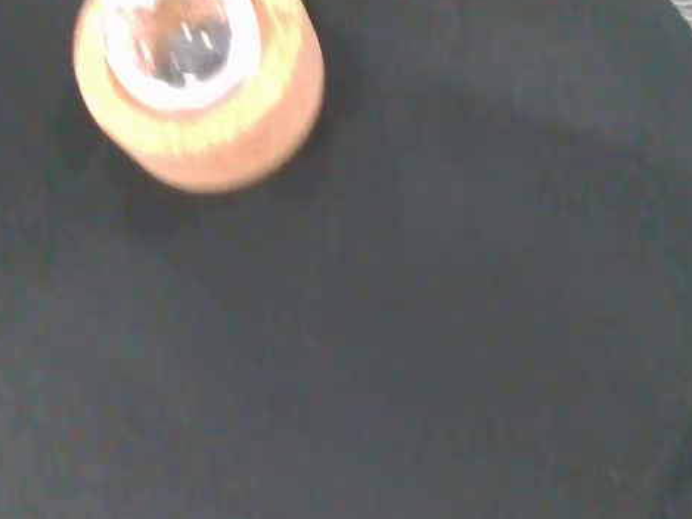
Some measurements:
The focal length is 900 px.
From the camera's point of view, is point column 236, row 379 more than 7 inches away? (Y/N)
Y
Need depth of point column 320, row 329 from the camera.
12.0 inches
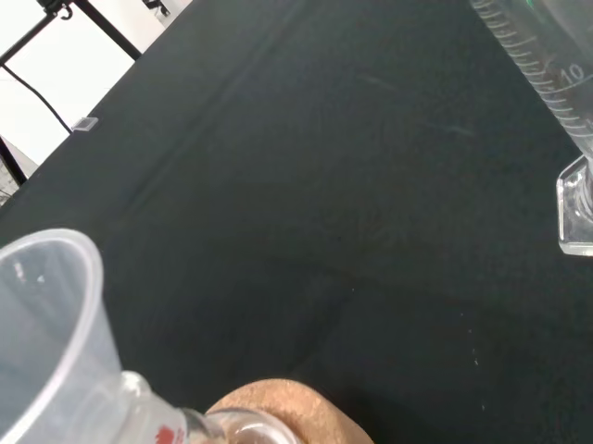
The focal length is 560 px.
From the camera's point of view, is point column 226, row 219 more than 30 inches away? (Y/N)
N
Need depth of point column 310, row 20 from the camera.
18.8 inches
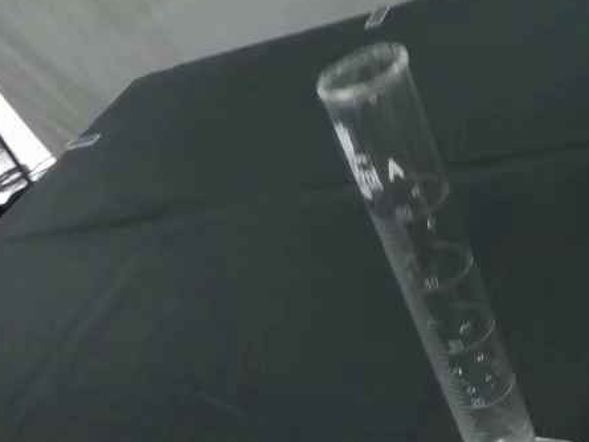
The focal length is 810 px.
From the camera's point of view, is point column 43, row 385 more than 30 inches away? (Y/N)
N
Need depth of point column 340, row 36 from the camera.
34.5 inches
